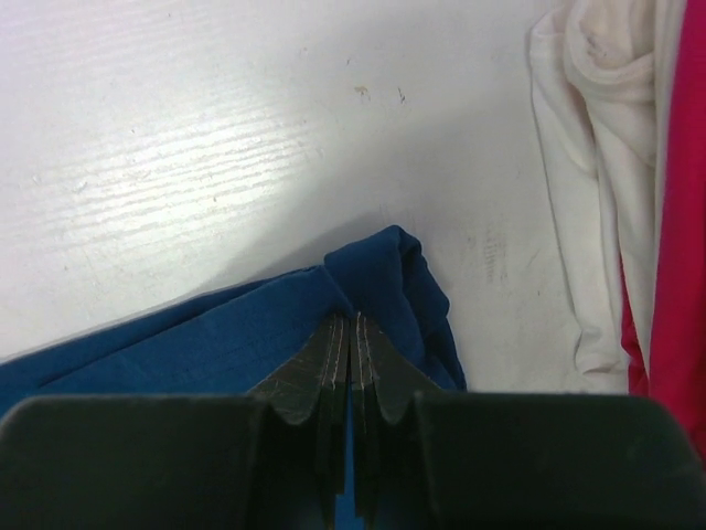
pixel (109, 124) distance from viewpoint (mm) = 169
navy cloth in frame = YES
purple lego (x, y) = purple lego not found
